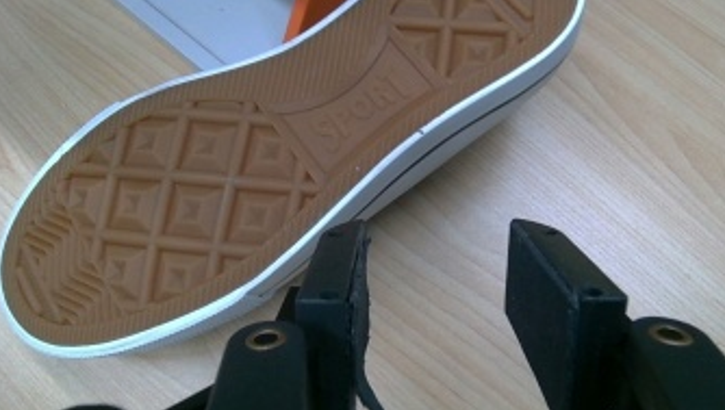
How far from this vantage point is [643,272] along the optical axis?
8.29 inches

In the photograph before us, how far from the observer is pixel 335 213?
163 millimetres

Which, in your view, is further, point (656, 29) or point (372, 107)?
point (656, 29)

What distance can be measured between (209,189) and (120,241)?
39 mm

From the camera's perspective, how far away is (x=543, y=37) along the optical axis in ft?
0.55

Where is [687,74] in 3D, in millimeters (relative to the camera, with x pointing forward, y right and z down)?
(242, 175, -70)

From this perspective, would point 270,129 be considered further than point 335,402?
Yes

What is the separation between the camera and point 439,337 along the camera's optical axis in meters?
0.21

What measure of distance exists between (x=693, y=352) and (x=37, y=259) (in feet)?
0.70

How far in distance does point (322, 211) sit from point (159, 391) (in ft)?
0.37

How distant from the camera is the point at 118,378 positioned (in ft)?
0.68

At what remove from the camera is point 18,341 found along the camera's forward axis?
0.21 metres

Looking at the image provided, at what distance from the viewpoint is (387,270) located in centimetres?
21.7

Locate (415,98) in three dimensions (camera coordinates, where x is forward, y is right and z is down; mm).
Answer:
(171, 19, -38)

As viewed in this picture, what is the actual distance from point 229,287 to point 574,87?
7.78 inches

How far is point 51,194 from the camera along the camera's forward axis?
0.19 m

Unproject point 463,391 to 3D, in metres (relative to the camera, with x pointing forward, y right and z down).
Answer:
(0.198, 0.044, 0.081)

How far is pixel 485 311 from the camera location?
20.9 cm

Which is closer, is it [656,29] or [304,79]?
[304,79]

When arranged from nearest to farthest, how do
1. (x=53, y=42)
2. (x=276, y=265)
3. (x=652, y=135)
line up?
(x=276, y=265) < (x=652, y=135) < (x=53, y=42)

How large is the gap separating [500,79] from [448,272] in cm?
9.1

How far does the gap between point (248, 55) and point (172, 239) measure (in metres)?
0.11

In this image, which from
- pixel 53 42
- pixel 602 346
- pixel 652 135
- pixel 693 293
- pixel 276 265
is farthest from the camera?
pixel 53 42
